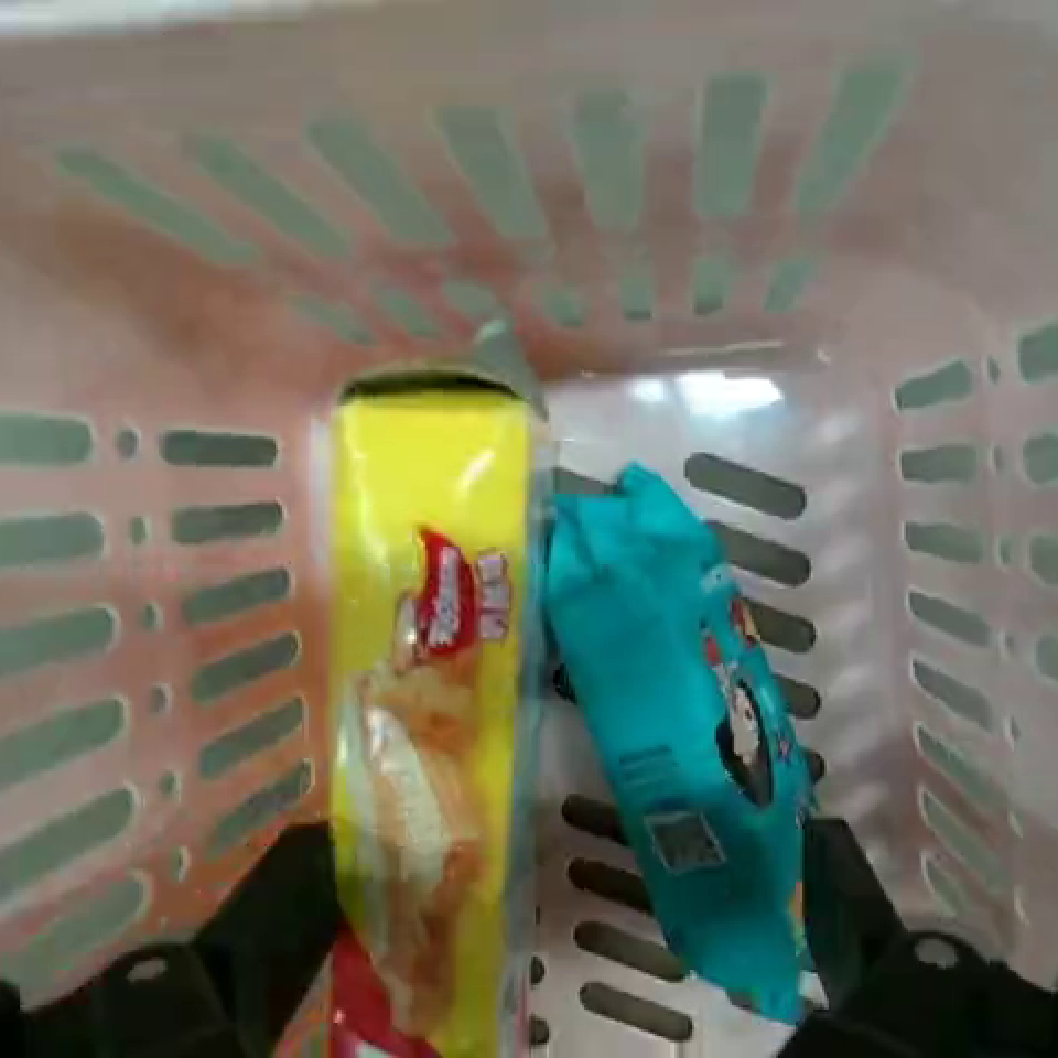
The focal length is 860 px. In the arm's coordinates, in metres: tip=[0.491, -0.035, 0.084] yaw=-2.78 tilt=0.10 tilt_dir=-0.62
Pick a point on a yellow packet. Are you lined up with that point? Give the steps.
Yellow packet: at (435, 728)
Spot straight below the gripper: (594, 766)
Offset right in the image ≈ -0.021 m
Offset up in the image ≈ 0.023 m
Image right, in the arm's axes = (cos(yaw), sin(yaw)) = (cos(-2.78), sin(-2.78)) = (-0.935, -0.354)
Image up, in the arm's axes = (-sin(yaw), cos(yaw)) = (0.354, -0.935)
Move = offset right × image right + offset up × image up = -0.021 × (-0.935, -0.354) + 0.023 × (0.354, -0.935) = (0.028, -0.014) m
New position = tip + move = (0.491, -0.035) + (0.028, -0.014) = (0.519, -0.049) m
Length of the move = √(0.028² + (-0.014)²) = 0.031 m
Lined up (within 0.02 m)? 0.031 ≥ 0.02, so no
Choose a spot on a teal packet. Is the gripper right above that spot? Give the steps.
Teal packet: at (684, 728)
Spot straight below the gripper: (594, 766)
Offset right in the image ≈ 0.020 m
Offset up in the image ≈ 0.011 m
Image right, in the arm's axes = (cos(yaw), sin(yaw)) = (cos(-2.78), sin(-2.78)) = (-0.935, -0.354)
Image up, in the arm's axes = (-sin(yaw), cos(yaw)) = (0.354, -0.935)
Move = offset right × image right + offset up × image up = 0.020 × (-0.935, -0.354) + 0.011 × (0.354, -0.935) = (-0.015, -0.017) m
New position = tip + move = (0.491, -0.035) + (-0.015, -0.017) = (0.476, -0.052) m
Length of the move = √((-0.015)² + (-0.017)²) = 0.023 m
Lined up (within 0.02 m)? 0.023 ≥ 0.02, so no
